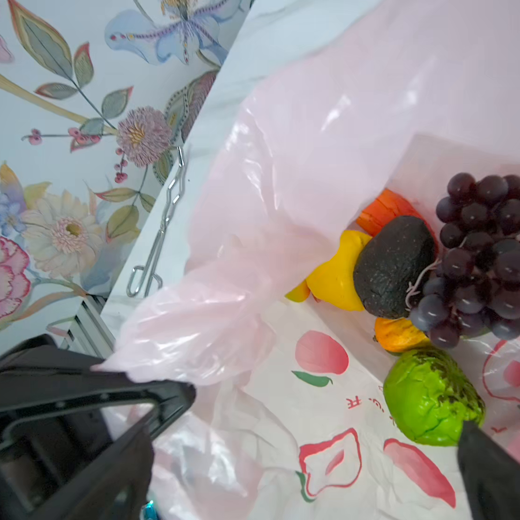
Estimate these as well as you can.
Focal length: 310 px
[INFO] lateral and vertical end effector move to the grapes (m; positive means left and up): -0.113, 0.009
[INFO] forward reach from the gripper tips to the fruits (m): 0.101
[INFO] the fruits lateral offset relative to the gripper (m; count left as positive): -0.099
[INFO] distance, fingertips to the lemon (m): 0.188
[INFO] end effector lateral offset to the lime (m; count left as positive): -0.092
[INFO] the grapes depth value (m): 0.191
